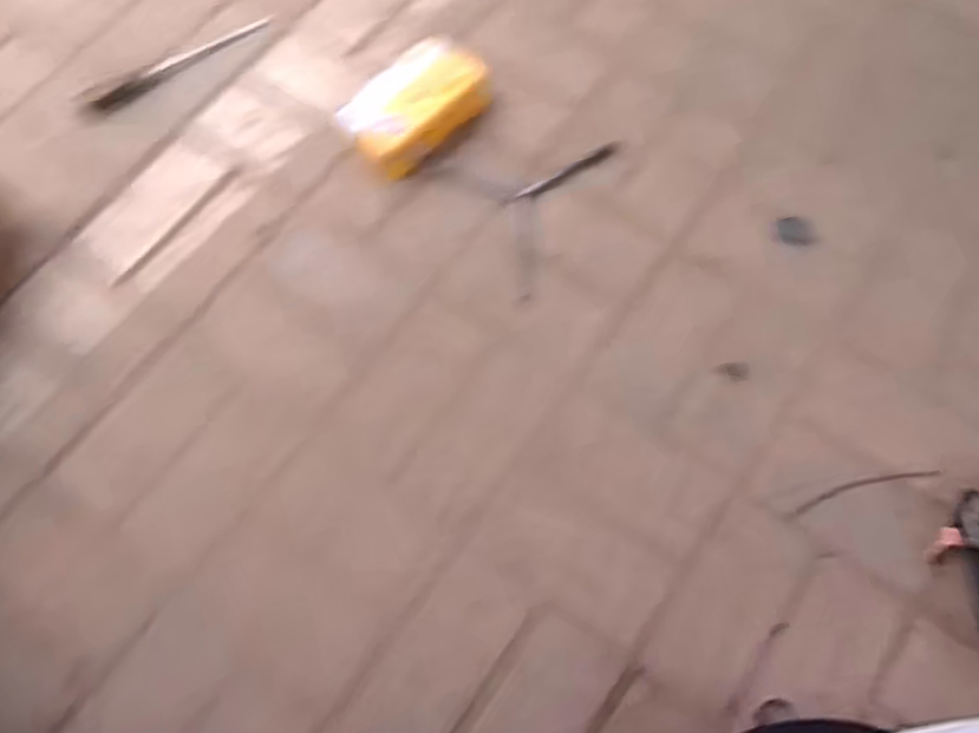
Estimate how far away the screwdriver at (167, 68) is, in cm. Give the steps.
Edge pixels: (81, 109), (271, 22)
Physical span parallel to the image plane ≈ 26.8 cm
Apparent span = √((271 − 81)² + (109 − 22)²) = 209 px
Focal length ≈ 810 px
Depth = focal length × physical span / apparent span = 810 × 26.8 / 209 = 103.9 cm
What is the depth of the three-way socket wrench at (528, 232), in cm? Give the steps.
Edge pixels: (428, 166), (598, 166)
Physical span parallel to the image plane ≈ 20.1 cm
Apparent span = 598 − 428 = 170 px
Depth = focal length × physical span / apparent span = 810 × 20.1 / 170 = 95.8 cm
